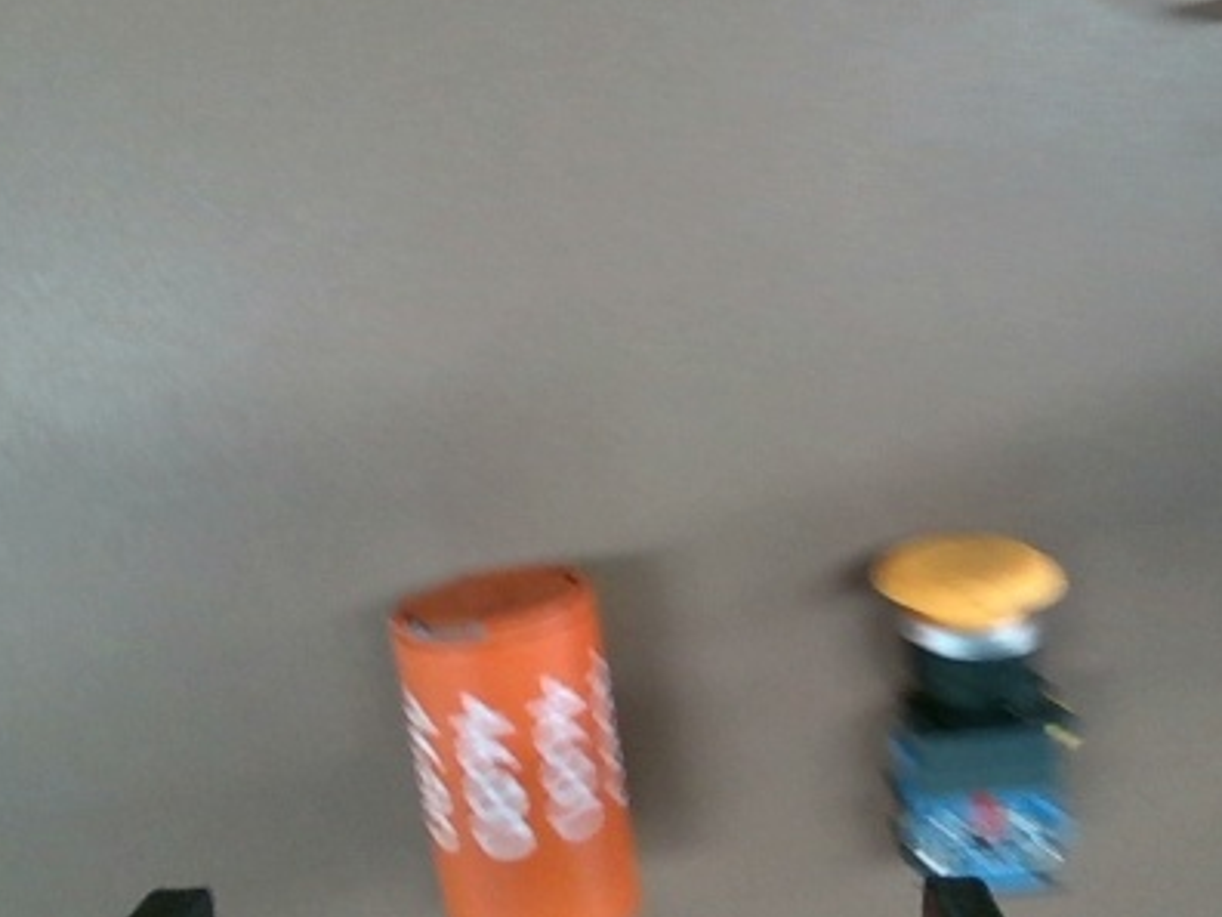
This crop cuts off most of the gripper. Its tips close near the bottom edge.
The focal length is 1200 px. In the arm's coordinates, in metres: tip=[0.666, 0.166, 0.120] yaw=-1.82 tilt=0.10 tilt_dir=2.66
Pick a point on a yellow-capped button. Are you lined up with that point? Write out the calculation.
Yellow-capped button: at (967, 585)
Where the gripper would land: (621, 613)
Error right in the image: about 0.079 m
Error up in the image: about 0.012 m
Image right, in the arm's axes = (cos(yaw), sin(yaw)) = (cos(-1.82), sin(-1.82)) = (-0.247, -0.969)
Image up, in the arm's axes = (-sin(yaw), cos(yaw)) = (0.969, -0.247)
Move = error right * image right + error up * image up = 0.079 * (-0.247, -0.969) + 0.012 * (0.969, -0.247) = (-0.008, -0.080) m
Goal = tip + move = (0.666, 0.166) + (-0.008, -0.080) = (0.658, 0.086) m
Length of the move = sqrt((-0.008)^2 + (-0.080)^2) = 0.080 m
Lined up (within 0.02 m)? 0.080 >= 0.02, so no
